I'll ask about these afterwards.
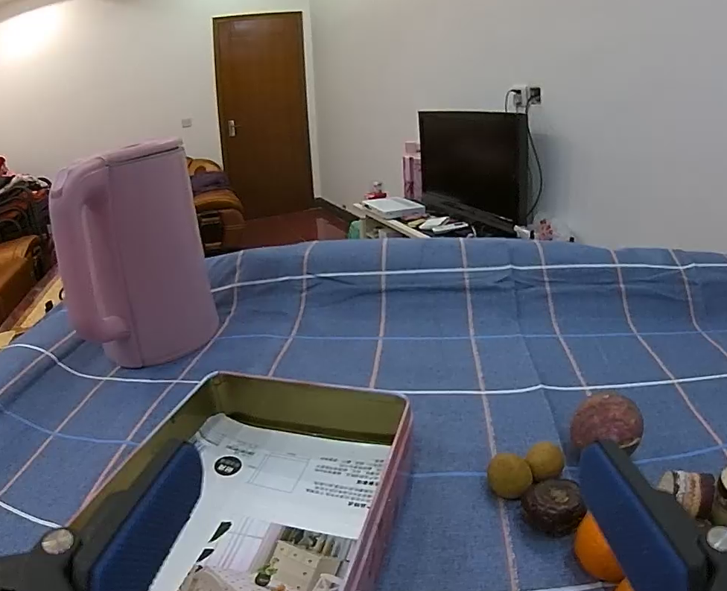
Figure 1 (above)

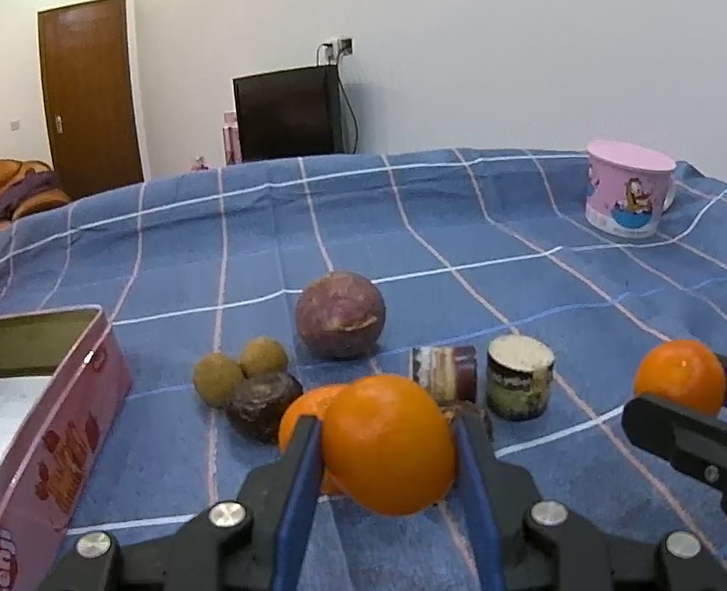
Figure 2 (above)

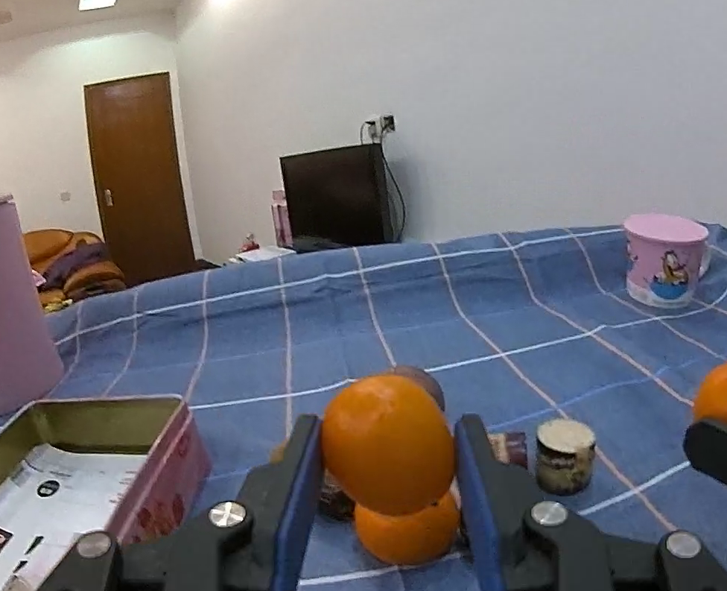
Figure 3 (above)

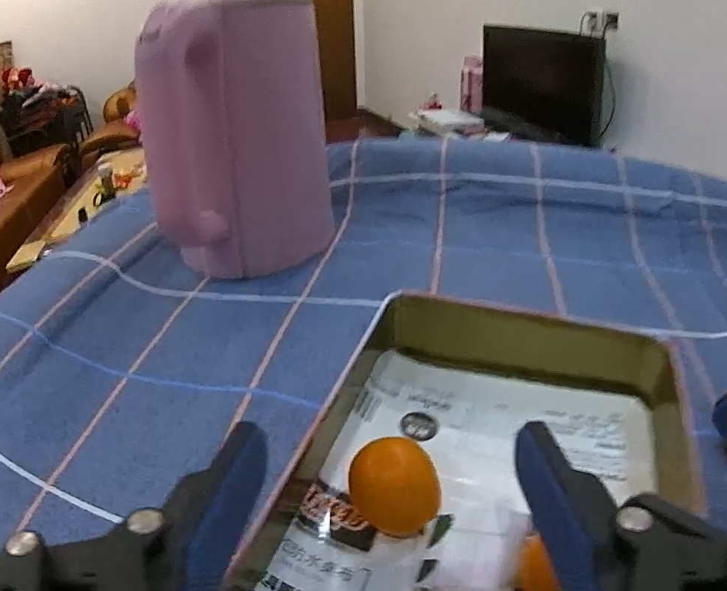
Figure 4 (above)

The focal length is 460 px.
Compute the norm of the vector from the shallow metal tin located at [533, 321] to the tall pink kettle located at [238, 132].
22.5 cm
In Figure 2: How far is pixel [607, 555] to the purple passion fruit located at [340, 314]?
18.5 cm
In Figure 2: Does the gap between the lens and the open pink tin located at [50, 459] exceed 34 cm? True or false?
false
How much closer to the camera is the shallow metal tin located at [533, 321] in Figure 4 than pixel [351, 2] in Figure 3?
150.0 cm
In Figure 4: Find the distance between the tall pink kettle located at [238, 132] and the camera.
29.2 cm
